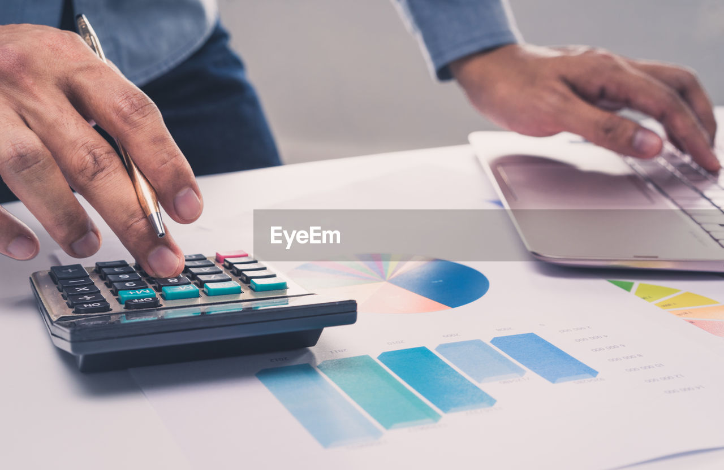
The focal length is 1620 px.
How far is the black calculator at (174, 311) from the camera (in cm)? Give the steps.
Endpoints: (46, 330), (356, 303)
Actual span ≈ 14.7 cm
Apparent span = √((356 − 46)² + (330 − 303)²) = 311 px
Depth = focal length × actual span ÷ apparent span = 1620 × 14.7 ÷ 311 = 76.6 cm
